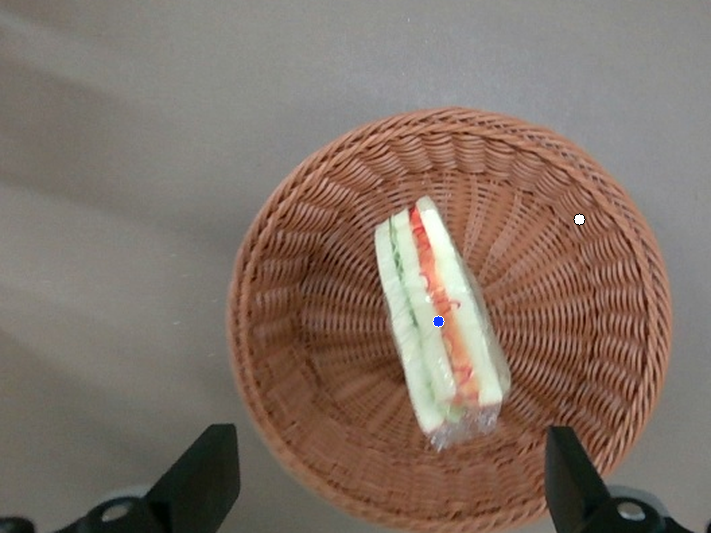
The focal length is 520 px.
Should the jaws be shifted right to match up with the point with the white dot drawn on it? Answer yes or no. Yes.
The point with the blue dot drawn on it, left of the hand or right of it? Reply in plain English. With respect to the fingers, the point with the blue dot drawn on it is located on the right.
